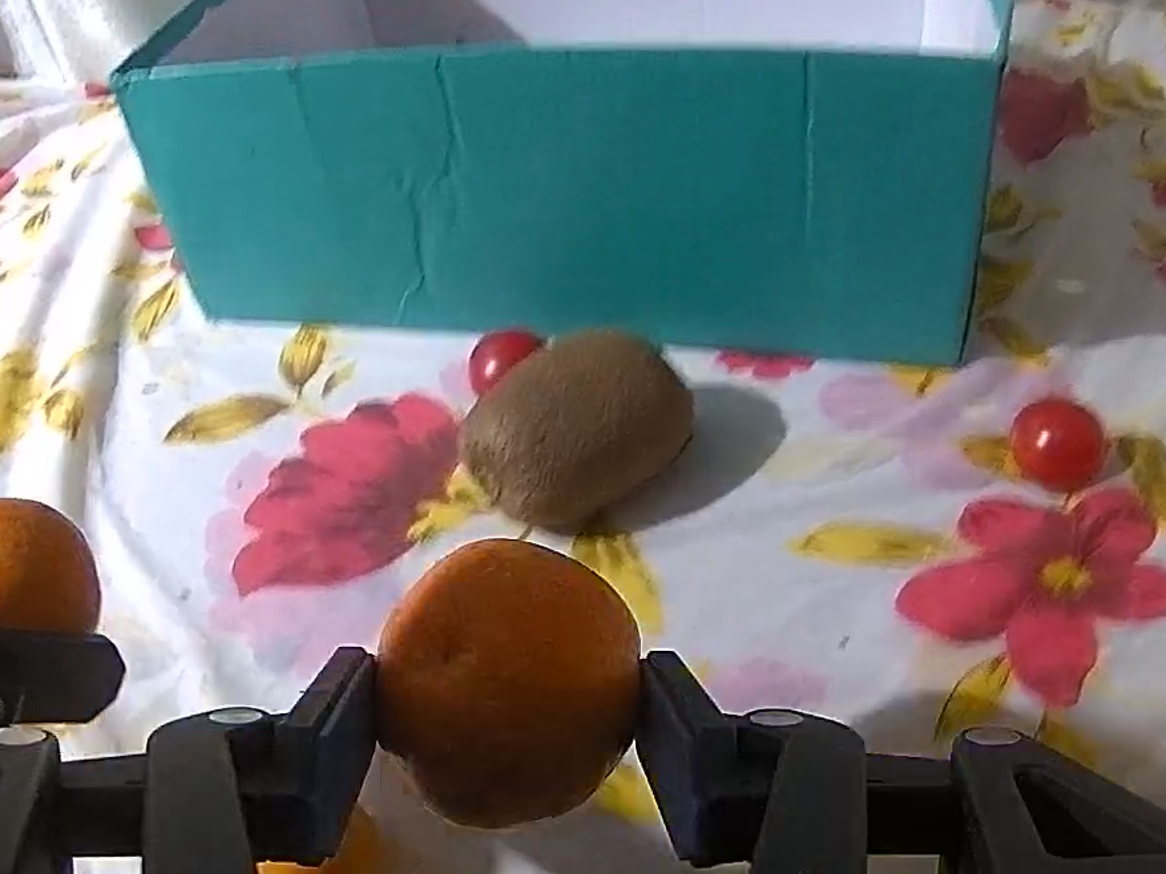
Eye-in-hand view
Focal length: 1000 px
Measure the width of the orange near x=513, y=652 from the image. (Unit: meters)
0.035
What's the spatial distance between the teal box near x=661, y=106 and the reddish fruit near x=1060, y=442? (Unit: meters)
0.147
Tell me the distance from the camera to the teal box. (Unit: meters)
0.262
